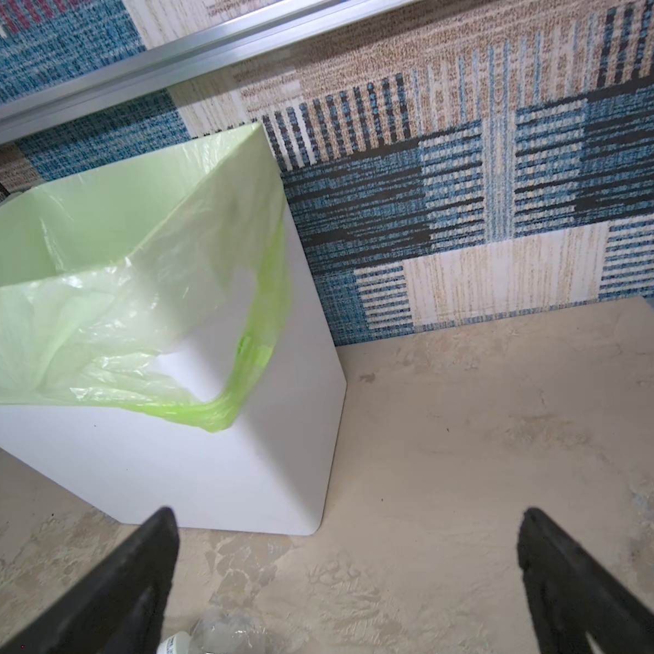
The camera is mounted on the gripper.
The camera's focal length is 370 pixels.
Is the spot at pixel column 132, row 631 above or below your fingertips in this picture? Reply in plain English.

In the picture, the spot at pixel column 132, row 631 is below the fingertips.

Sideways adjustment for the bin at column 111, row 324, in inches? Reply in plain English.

Relative to the jaws, the side-to-side position of the bin at column 111, row 324 is 4.8 in to the left.

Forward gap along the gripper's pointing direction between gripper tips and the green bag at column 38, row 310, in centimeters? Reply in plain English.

Looking down the gripper's axis, the fingertips are behind the green bag at column 38, row 310 by 12.0 cm.

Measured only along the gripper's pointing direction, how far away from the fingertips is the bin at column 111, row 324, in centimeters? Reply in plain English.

For the fingertips to be even with the bin at column 111, row 324, the arm must advance 11.2 cm.

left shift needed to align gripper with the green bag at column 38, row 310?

yes

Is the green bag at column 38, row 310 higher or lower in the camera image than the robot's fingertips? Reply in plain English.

The green bag at column 38, row 310 is higher in the camera image.

